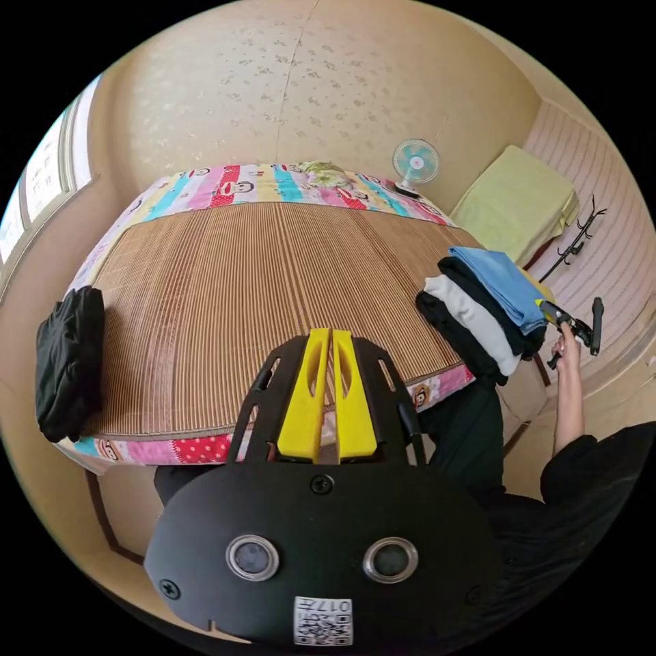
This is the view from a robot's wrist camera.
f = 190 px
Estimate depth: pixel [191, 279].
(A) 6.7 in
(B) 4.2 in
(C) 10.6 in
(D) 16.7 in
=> D
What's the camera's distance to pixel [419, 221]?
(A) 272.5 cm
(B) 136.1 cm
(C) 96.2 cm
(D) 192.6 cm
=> C
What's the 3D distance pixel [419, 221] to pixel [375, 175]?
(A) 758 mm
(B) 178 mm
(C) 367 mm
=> A
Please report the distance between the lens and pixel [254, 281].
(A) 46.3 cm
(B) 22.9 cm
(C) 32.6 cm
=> A
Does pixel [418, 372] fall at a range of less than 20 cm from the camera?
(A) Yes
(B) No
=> B
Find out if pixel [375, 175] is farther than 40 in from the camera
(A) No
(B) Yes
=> B
